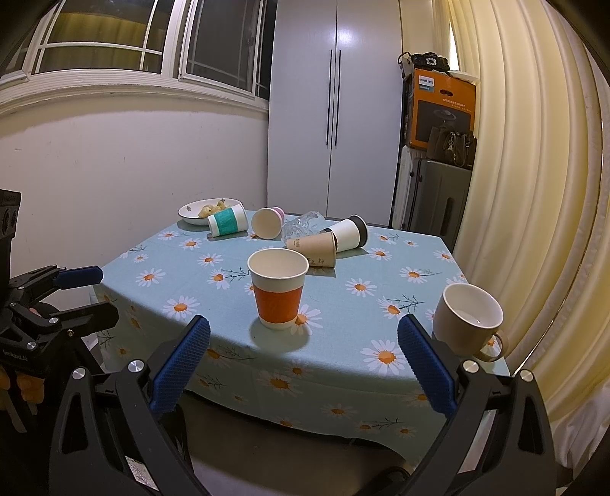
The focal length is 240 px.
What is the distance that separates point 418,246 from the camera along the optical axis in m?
0.56

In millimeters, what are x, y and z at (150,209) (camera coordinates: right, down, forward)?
(-624, -182, 807)

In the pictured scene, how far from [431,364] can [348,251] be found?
45.5 cm

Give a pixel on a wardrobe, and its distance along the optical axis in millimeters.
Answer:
(328,106), 1463 millimeters

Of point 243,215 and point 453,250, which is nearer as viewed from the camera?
point 243,215

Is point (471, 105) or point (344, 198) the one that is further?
point (344, 198)

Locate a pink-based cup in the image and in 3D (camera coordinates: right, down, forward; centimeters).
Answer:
[267, 223], at (-8.2, -7.3, 54.9)

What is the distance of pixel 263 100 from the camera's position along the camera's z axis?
1506 millimetres

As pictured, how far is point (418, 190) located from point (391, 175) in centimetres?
44.3

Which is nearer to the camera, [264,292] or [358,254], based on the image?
[264,292]

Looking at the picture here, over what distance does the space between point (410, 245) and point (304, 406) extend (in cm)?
46.1

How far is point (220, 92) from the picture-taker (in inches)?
40.12

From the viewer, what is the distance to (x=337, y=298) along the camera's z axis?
36.9cm

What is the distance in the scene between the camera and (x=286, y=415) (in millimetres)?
344

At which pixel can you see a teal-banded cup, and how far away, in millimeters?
[227,221], 546 millimeters

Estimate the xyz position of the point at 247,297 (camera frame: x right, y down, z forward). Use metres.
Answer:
(-0.087, 0.070, 0.365)

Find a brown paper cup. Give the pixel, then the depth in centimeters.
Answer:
[317, 249], 42.1 centimeters

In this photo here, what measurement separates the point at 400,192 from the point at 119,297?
1.68 metres

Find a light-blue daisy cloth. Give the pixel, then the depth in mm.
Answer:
[381, 290], 392 mm

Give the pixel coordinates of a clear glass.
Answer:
(303,226)

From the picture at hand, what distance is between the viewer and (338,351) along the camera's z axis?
273mm

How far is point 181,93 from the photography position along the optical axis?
0.76 metres

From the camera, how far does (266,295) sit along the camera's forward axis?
274 millimetres
